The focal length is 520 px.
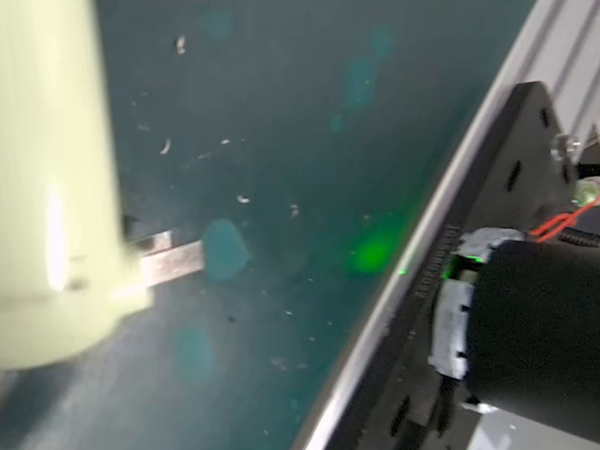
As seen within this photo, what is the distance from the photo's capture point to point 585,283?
19.6 centimetres

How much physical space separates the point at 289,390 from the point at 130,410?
6.1 centimetres

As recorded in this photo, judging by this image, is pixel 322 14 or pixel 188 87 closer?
pixel 188 87

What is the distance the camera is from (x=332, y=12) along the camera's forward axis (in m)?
0.177

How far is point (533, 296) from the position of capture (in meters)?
0.200

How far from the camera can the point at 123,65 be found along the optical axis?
0.123 meters

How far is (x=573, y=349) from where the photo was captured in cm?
18.9

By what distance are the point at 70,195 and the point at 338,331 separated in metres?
0.129

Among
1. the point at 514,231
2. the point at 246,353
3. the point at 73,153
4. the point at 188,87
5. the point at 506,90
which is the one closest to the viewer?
the point at 73,153

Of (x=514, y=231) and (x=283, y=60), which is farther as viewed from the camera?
(x=514, y=231)

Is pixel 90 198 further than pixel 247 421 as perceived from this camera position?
No

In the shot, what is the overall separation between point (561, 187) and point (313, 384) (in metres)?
0.166

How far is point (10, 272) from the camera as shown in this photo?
0.252 feet

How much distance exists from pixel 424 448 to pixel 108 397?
0.427 ft

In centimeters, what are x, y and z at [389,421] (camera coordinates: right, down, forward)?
(3.0, 6.7, 20.1)

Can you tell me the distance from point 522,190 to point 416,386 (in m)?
0.098

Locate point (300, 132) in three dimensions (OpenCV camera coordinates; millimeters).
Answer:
(-2, -27, 170)

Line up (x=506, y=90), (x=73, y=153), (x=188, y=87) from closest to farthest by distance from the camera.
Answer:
(x=73, y=153)
(x=188, y=87)
(x=506, y=90)

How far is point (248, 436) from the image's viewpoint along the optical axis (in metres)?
0.165

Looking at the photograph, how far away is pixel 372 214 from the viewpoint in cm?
20.1

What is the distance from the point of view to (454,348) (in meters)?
0.210

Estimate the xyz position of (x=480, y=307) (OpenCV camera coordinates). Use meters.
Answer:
(0.061, 0.028, 0.207)
